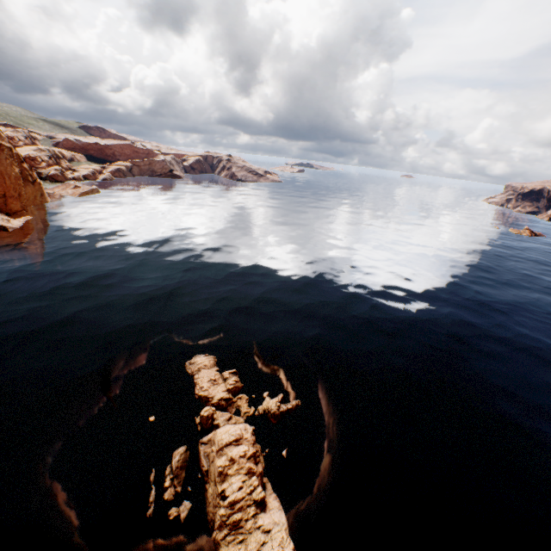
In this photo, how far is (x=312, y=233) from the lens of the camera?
63375 mm

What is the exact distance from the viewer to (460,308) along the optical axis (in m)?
37.3

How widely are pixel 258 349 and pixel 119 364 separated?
1168 cm

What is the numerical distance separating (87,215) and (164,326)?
46121 millimetres

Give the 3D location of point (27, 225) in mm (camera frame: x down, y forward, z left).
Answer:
(-8895, 49500, 44473)

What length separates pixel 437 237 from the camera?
2844 inches

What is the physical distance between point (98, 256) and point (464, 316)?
5157cm

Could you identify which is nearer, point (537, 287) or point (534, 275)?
point (537, 287)

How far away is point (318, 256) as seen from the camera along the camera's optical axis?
165 feet

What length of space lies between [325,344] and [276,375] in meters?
6.72

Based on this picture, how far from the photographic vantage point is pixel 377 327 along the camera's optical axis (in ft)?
102

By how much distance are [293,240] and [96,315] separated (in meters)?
38.1

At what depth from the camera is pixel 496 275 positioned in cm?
5022

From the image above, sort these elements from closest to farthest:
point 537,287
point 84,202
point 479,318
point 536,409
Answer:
point 536,409, point 479,318, point 537,287, point 84,202

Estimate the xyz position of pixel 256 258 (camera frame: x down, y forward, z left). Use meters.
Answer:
(-2.82, 46.22, 3.11)

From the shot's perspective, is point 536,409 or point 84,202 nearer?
point 536,409

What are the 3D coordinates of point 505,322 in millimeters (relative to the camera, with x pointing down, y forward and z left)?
(5972, 35062, -29310)

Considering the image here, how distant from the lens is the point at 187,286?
35344mm

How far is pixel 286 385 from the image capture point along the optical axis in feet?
73.0

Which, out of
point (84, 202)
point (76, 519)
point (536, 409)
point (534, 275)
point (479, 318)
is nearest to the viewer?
point (76, 519)

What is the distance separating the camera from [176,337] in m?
26.2

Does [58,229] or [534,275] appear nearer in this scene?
[58,229]

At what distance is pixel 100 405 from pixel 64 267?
25.9 metres
